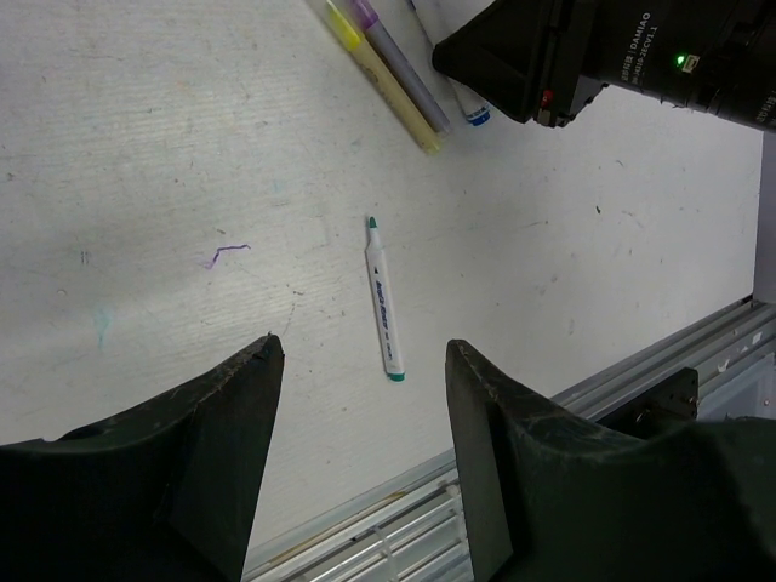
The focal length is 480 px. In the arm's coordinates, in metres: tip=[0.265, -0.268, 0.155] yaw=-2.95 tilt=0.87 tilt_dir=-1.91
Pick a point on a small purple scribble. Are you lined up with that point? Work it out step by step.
Small purple scribble: at (209, 266)
Going straight down, the gripper lands at: (242, 288)
Gap right in the image ≈ -0.017 m
Gap up in the image ≈ 0.014 m
Image right, in the arm's axes = (cos(yaw), sin(yaw)) = (cos(-2.95), sin(-2.95)) = (-0.982, -0.190)
Image up, in the arm's axes = (-sin(yaw), cos(yaw)) = (0.190, -0.982)
Move = gap right × image right + gap up × image up = -0.017 × (-0.982, -0.190) + 0.014 × (0.190, -0.982) = (0.019, -0.011) m
New position = tip + move = (0.265, -0.268) + (0.019, -0.011) = (0.284, -0.279) m
Distance to move = √(0.019² + (-0.011)²) = 0.022 m
Lined up (within 0.02 m)? 0.022 ≥ 0.02, so no
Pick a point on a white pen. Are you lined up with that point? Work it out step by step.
White pen: at (376, 251)
Going straight down, the gripper lands at: (242, 288)
Gap right in the image ≈ 0.083 m
Gap up in the image ≈ 0.019 m
Image right, in the arm's axes = (cos(yaw), sin(yaw)) = (cos(-2.95), sin(-2.95)) = (-0.982, -0.190)
Image up, in the arm's axes = (-sin(yaw), cos(yaw)) = (0.190, -0.982)
Move = gap right × image right + gap up × image up = 0.083 × (-0.982, -0.190) + 0.019 × (0.190, -0.982) = (-0.078, -0.034) m
New position = tip + move = (0.265, -0.268) + (-0.078, -0.034) = (0.187, -0.302) m
Distance to move = √((-0.078)² + (-0.034)²) = 0.085 m
Lined up (within 0.02 m)? 0.085 ≥ 0.02, so no
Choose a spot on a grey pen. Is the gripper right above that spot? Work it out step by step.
Grey pen: at (427, 100)
Going straight down, the gripper lands at: (242, 288)
Gap right in the image ≈ 0.114 m
Gap up in the image ≈ 0.112 m
Image right, in the arm's axes = (cos(yaw), sin(yaw)) = (cos(-2.95), sin(-2.95)) = (-0.982, -0.190)
Image up, in the arm's axes = (-sin(yaw), cos(yaw)) = (0.190, -0.982)
Move = gap right × image right + gap up × image up = 0.114 × (-0.982, -0.190) + 0.112 × (0.190, -0.982) = (-0.091, -0.132) m
New position = tip + move = (0.265, -0.268) + (-0.091, -0.132) = (0.174, -0.400) m
Distance to move = √((-0.091)² + (-0.132)²) = 0.160 m
Lined up (within 0.02 m)? 0.160 ≥ 0.02, so no
